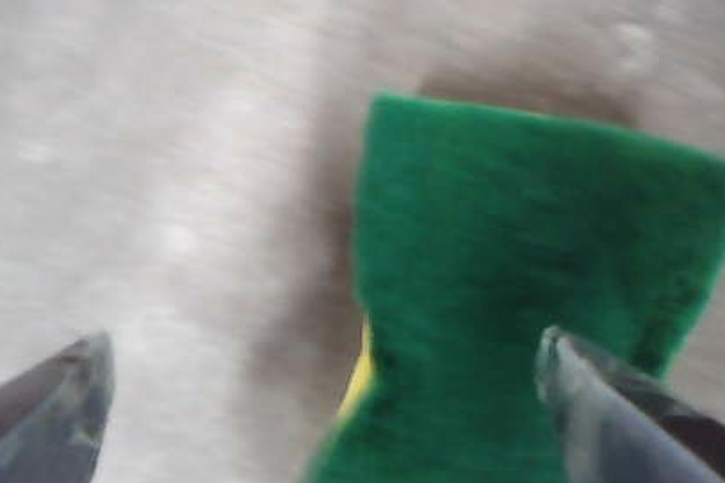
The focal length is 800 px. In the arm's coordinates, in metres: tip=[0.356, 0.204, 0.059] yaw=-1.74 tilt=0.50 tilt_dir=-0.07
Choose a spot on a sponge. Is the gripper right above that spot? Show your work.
Sponge: pixel (508, 225)
Going straight down, the gripper lands at: (339, 337)
Error right in the image ≈ 0.036 m
Error up in the image ≈ 0.024 m
Image right, in the arm's axes = (cos(yaw), sin(yaw)) = (cos(-1.74), sin(-1.74)) = (-0.168, -0.986)
Image up, in the arm's axes = (-sin(yaw), cos(yaw)) = (0.986, -0.168)
Move = error right · image right + error up · image up = 0.036 · (-0.168, -0.986) + 0.024 · (0.986, -0.168) = (0.018, -0.040) m
New position = tip + move = (0.356, 0.204) + (0.018, -0.040) = (0.374, 0.164) m
Distance to move = √(0.018² + (-0.040)²) = 0.044 m
Lined up (within 0.02 m)? 0.044 ≥ 0.02, so no
